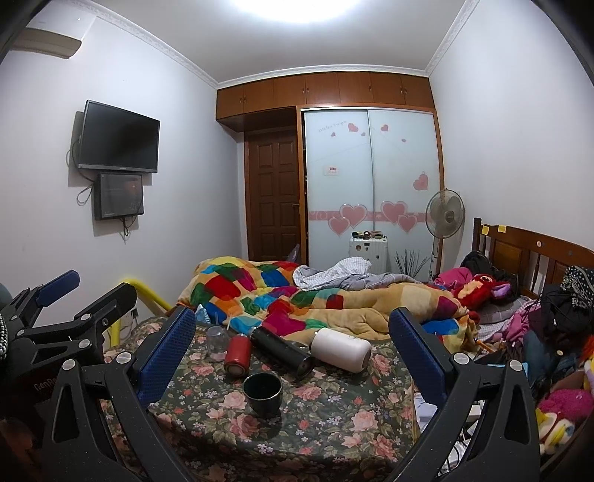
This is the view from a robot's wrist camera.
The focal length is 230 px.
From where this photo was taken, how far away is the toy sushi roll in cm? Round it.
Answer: not found
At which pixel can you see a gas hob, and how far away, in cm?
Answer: not visible
Which of point column 323, row 430 and point column 140, row 87 is at the greater distance from the camera?
Answer: point column 140, row 87
Give me the depth of point column 364, row 117. (in cm) Round it.
Answer: approximately 203cm
Where in the image do you see a red cup, and how far from the camera (in cm)?
Answer: column 237, row 355, 48cm
